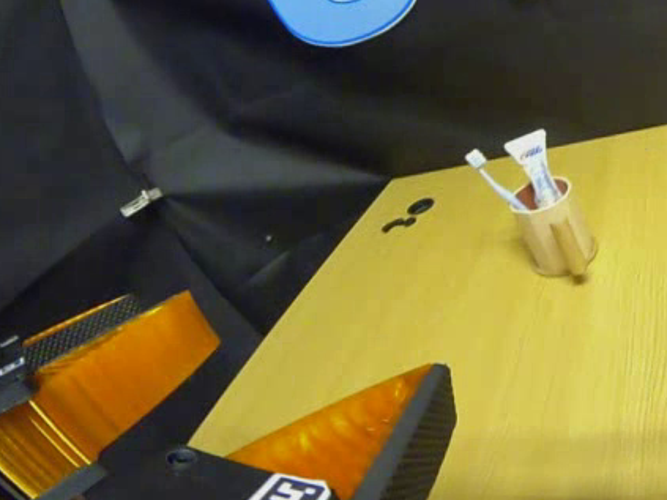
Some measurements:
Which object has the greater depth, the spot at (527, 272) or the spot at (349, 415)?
The spot at (527, 272)
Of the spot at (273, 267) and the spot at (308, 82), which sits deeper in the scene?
The spot at (273, 267)
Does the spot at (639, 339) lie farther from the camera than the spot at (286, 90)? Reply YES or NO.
NO
